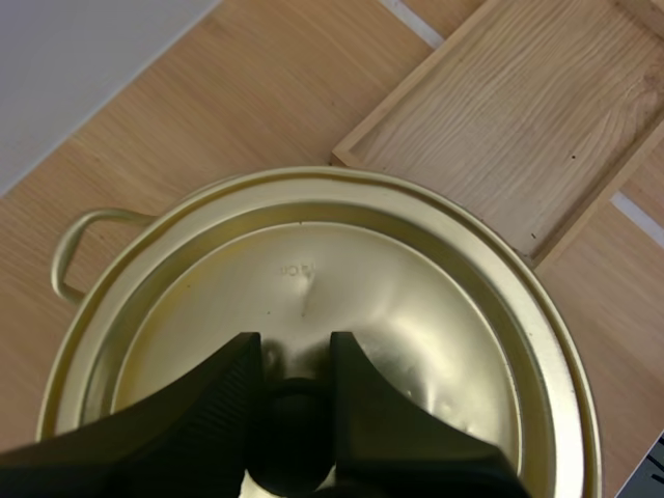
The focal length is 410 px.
- camera to the spot at [429, 228] longer than camera to the spot at [621, 34]?
= No.
- Work out how far the spot at [408, 441] is from the camera's viewpoint. (Unit: centimetres) Round it. Number only.
= 6
- What's the straight distance from the spot at [621, 34] over to the spot at [229, 232]? (Unit: centimetres) Round it. Number only.
= 35
- Please report how much more distance separates the camera from the spot at [111, 35] than from the spot at [59, 251]. (Unit: centimetres) Round it. Number only.
= 11
